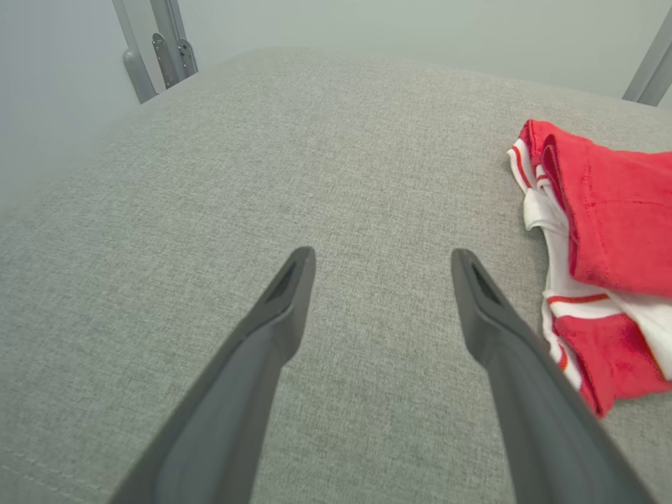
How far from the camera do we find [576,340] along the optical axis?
0.455ft

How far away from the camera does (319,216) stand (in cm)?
20.5

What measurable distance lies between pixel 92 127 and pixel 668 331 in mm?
861

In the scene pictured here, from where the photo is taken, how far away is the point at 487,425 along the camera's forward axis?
0.137 meters

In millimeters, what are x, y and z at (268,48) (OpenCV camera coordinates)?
(-85, -261, 436)

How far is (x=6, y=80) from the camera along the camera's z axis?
20.60 inches

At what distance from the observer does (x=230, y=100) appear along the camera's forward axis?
0.311 meters

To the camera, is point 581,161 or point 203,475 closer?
point 203,475

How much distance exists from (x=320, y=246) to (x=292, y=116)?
0.145 metres

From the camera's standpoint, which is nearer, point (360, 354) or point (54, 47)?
point (360, 354)

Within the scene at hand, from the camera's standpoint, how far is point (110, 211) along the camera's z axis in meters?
0.216

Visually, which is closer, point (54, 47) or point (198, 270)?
point (198, 270)

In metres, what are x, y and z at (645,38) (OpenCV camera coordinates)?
(0.541, -0.375, 0.513)

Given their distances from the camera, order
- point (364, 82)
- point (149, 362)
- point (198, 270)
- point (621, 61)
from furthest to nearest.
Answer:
point (621, 61) > point (364, 82) > point (198, 270) > point (149, 362)

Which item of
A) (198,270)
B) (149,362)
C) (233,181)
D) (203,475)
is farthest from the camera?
(233,181)

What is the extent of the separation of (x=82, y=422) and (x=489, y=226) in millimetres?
219

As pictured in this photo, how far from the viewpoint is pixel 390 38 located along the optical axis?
66.2cm

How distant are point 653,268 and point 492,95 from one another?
0.797 ft

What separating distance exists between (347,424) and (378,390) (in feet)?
0.060

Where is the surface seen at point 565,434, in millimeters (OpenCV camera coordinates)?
(39, 31, 54)

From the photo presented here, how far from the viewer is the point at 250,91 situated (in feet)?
1.068

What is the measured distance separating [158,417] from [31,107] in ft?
2.180

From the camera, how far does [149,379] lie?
0.157 m
